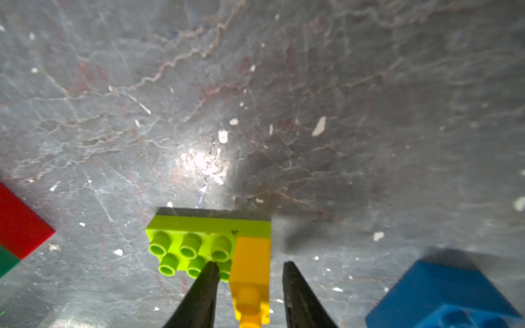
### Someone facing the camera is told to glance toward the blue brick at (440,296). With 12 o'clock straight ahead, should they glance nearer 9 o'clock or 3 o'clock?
9 o'clock.

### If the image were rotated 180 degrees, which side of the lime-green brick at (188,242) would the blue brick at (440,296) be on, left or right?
Left.

